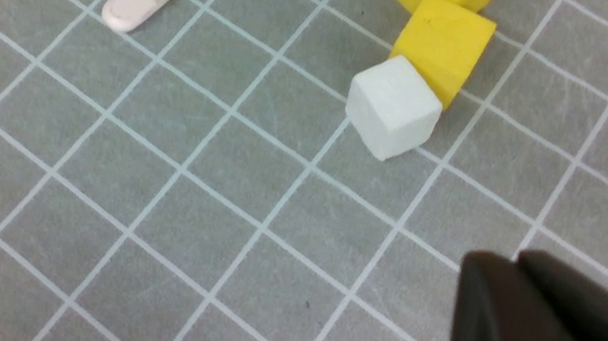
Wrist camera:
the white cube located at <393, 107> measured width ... 4.1cm
